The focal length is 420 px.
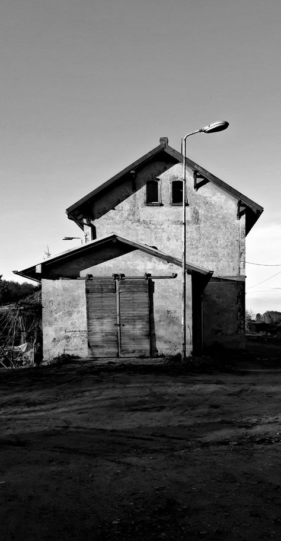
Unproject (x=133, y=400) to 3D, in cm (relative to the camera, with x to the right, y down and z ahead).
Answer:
(-14, 274, 882)

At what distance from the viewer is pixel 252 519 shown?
3.74m

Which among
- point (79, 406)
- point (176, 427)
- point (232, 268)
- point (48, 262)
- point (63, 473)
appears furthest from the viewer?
point (232, 268)

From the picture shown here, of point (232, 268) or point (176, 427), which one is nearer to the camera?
point (176, 427)

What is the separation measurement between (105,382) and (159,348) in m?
3.83

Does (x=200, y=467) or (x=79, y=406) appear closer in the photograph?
(x=200, y=467)

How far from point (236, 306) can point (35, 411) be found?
12605 millimetres

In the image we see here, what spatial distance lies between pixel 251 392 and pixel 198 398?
54.2 inches

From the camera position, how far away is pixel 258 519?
374cm

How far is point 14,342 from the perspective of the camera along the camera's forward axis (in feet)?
50.3

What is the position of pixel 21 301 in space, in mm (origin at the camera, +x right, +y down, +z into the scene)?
(-4374, 1145, 15391)

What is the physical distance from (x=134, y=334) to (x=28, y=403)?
18.9ft

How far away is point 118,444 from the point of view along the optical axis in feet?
19.8

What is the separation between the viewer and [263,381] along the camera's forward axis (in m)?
11.1

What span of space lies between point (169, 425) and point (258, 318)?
36.8 metres

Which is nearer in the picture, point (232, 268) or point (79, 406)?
point (79, 406)

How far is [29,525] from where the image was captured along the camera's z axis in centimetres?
372

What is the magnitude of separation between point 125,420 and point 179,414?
106cm

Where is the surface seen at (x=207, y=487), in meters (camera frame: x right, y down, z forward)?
(0.71, 2.28, 4.39)

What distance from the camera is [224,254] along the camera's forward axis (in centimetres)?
1916

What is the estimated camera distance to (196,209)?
19.2 meters

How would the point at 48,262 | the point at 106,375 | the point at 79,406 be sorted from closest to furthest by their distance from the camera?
the point at 79,406
the point at 106,375
the point at 48,262

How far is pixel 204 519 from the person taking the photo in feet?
12.3
